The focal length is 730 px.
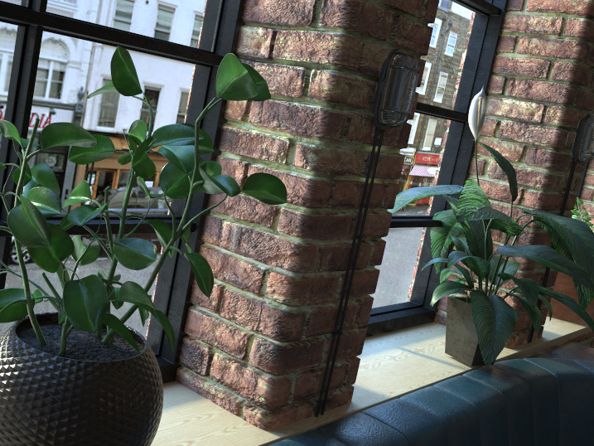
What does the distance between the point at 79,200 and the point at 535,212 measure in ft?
3.95

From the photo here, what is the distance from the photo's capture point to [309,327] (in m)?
1.44

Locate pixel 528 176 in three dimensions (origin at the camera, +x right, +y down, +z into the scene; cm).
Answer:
(70, -14, 235)

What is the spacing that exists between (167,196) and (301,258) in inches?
11.6

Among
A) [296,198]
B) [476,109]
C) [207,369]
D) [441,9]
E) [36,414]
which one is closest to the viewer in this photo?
[36,414]

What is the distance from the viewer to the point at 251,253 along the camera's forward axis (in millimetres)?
1423

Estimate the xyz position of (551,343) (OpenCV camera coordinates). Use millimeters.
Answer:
(850, 405, 2644)

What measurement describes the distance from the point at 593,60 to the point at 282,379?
155 centimetres

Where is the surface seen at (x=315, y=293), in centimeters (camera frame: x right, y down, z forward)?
(3, 13, 143)

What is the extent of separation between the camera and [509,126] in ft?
7.82

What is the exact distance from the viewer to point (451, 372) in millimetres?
2034

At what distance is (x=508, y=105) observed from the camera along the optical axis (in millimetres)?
2385

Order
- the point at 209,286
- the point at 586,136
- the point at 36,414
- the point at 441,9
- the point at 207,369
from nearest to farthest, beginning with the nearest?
the point at 36,414 → the point at 209,286 → the point at 207,369 → the point at 441,9 → the point at 586,136

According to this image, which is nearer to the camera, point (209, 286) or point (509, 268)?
point (209, 286)

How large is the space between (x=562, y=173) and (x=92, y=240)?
1.78 metres

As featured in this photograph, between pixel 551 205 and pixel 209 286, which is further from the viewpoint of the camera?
pixel 551 205

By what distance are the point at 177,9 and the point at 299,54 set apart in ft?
0.81

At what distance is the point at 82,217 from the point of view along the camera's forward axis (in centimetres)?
103

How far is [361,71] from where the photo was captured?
4.52ft

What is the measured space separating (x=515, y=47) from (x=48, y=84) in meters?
1.66

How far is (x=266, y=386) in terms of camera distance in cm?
141

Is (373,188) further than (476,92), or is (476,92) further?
(476,92)

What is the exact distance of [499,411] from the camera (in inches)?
75.3
